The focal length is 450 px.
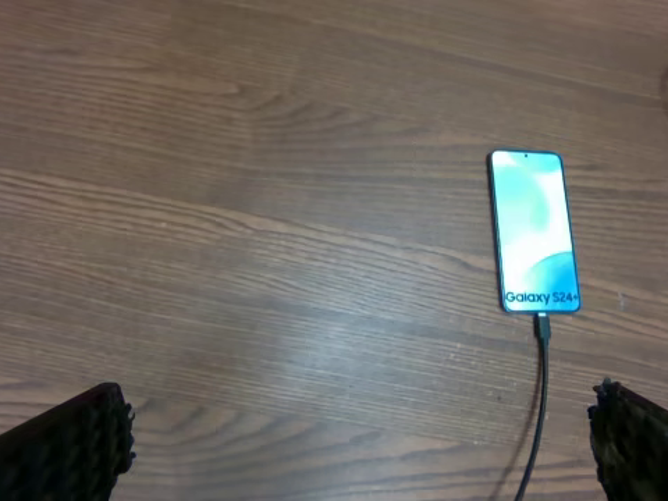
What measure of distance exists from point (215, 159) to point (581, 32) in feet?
1.390

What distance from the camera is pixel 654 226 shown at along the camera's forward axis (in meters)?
0.442

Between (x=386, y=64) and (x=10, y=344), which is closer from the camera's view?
(x=10, y=344)

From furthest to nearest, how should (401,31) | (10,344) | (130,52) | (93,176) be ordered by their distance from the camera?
(401,31) > (130,52) > (93,176) > (10,344)

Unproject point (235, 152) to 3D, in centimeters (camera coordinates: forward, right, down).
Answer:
(41.0, -8.8, -8.8)

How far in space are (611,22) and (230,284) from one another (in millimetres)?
510

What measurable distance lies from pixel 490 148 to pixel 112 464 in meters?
0.429

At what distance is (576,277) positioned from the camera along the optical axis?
409mm

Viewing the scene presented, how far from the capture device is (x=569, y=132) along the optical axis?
18.01 inches

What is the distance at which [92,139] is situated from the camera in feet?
1.307

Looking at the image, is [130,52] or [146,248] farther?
[130,52]

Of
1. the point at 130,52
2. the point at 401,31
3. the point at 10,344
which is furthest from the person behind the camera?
the point at 401,31

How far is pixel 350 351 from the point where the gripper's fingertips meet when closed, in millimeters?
289

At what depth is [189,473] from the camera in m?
0.345

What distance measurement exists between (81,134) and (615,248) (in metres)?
0.506

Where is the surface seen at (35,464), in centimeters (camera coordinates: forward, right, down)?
(6.9, -4.5, 3.2)

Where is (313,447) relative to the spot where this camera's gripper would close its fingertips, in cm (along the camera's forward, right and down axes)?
(26.4, -1.8, 12.3)

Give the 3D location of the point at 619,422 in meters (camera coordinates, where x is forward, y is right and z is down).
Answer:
(0.082, 0.054, 0.032)

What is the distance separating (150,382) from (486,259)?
30.4 centimetres

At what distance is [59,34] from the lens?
1.376 ft

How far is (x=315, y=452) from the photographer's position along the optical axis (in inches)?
14.10

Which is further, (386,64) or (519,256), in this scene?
(386,64)

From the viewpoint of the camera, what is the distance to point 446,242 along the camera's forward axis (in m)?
0.413

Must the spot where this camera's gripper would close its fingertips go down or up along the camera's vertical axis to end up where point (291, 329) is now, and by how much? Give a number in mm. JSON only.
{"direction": "down", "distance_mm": 31}

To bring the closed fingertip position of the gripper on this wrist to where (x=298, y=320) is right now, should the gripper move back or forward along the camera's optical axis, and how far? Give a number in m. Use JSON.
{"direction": "forward", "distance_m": 0.286}

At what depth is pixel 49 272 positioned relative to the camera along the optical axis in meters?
0.368

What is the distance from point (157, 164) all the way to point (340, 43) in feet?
0.701
